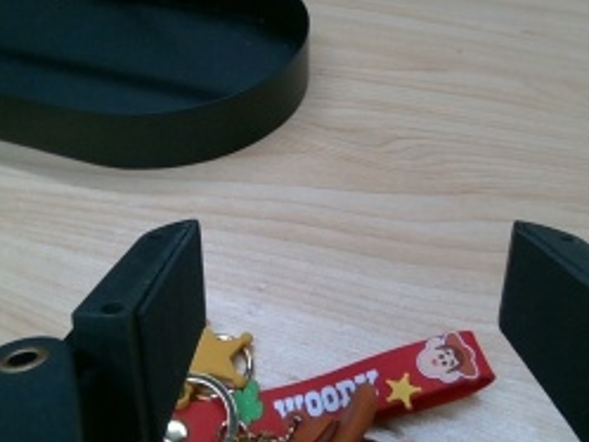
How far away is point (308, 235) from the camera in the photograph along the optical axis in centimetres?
20.6

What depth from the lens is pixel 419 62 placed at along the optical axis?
0.296 metres

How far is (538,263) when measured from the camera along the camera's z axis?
0.293 feet

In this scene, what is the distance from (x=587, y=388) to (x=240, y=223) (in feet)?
0.502

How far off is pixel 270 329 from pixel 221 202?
0.067 metres

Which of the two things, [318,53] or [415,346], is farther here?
[318,53]

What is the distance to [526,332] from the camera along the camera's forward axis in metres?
0.094

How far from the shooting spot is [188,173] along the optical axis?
232 mm

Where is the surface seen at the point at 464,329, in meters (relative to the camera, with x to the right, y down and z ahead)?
(0.059, 0.038, 0.175)

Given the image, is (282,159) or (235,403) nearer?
(235,403)

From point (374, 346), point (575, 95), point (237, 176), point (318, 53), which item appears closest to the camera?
point (374, 346)

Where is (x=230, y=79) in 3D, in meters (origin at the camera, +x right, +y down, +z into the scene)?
(-0.034, -0.076, 0.281)

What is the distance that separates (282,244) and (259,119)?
0.067 m

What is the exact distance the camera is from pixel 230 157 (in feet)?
0.788

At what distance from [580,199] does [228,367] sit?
6.51 inches

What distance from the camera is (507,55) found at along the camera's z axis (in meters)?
0.302

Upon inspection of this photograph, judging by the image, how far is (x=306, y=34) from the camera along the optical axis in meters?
0.258

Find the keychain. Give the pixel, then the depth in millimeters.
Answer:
[332,426], 128 millimeters
